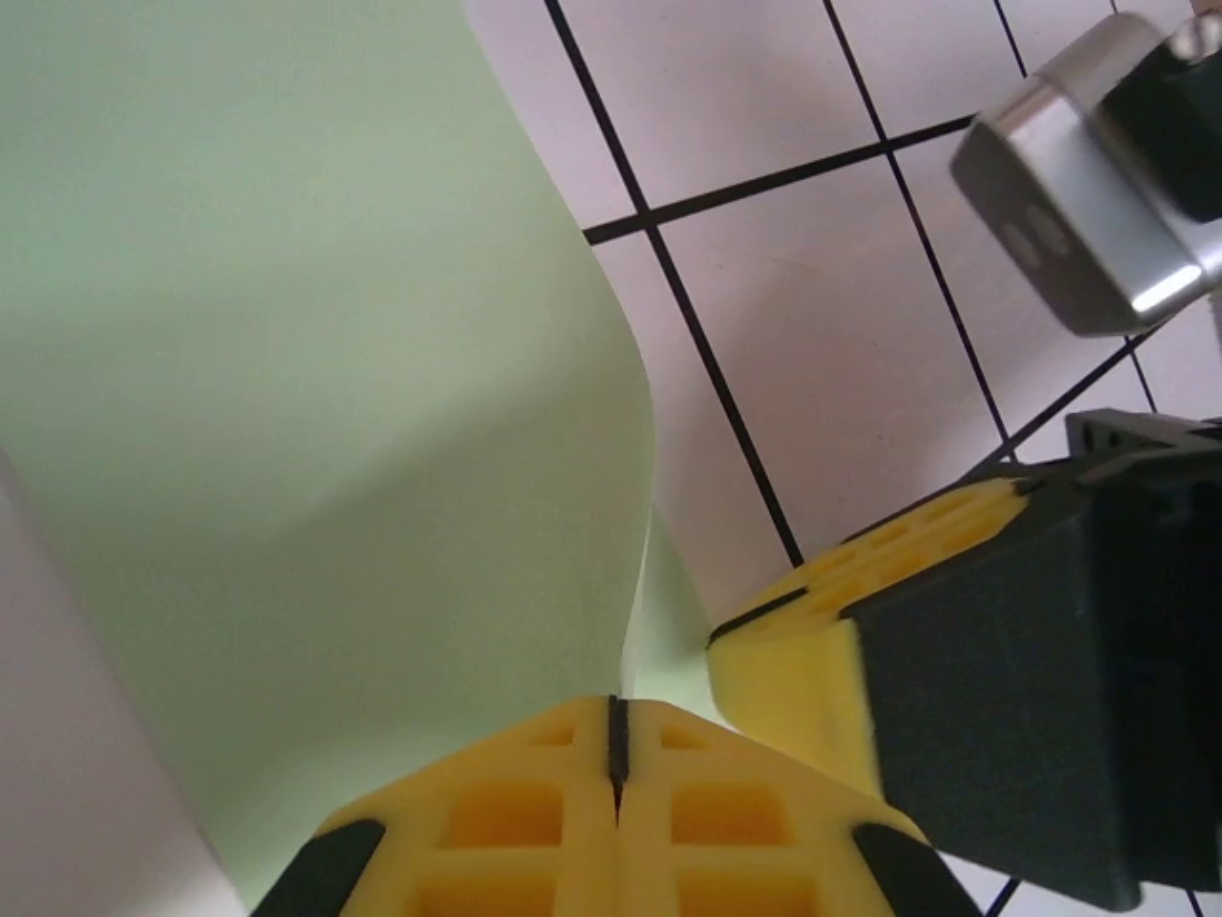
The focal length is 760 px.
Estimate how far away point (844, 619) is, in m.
0.115
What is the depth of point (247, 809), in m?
0.116
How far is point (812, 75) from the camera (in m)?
0.214
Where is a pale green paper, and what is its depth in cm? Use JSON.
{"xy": [329, 428], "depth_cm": 13.1}
